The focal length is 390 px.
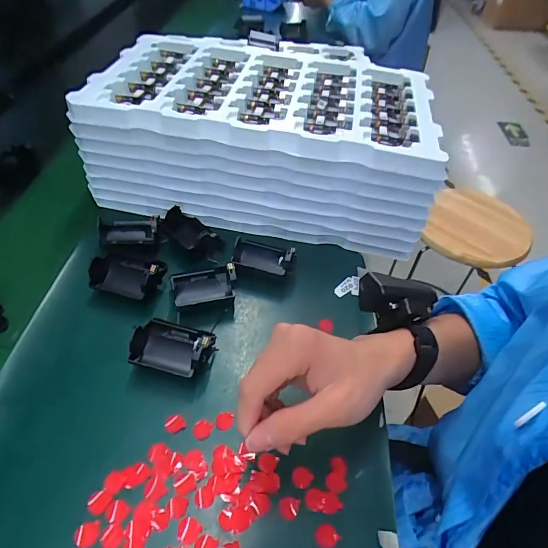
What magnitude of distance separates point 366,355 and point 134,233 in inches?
13.34

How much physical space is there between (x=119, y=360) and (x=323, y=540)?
0.786 feet

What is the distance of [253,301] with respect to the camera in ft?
1.496

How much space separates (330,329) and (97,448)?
255mm

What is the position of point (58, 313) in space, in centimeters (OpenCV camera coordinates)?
(-22.8, 4.2, 41.5)

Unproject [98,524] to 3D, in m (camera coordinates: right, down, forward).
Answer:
(-0.133, 0.189, 0.297)

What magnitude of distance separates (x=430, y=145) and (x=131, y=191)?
36.8 centimetres

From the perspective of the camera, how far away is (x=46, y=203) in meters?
0.555

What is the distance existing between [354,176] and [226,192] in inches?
6.18

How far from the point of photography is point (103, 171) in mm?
495

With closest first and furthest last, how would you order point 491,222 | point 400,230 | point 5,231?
point 400,230 → point 5,231 → point 491,222

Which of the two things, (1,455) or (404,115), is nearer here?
(1,455)

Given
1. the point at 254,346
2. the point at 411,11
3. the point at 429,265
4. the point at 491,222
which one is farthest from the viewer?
the point at 429,265

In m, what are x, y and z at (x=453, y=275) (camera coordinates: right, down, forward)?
(0.642, 0.006, 1.412)

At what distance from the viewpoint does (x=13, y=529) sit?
0.306m

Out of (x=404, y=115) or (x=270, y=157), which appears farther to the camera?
(x=404, y=115)

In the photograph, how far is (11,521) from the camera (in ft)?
1.011

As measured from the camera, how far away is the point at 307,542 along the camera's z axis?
299mm

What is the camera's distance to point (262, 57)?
0.582 metres

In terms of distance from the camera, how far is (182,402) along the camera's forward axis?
365 millimetres

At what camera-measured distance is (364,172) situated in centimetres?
43.5

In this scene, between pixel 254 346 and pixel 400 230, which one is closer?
pixel 254 346

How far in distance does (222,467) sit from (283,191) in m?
0.303
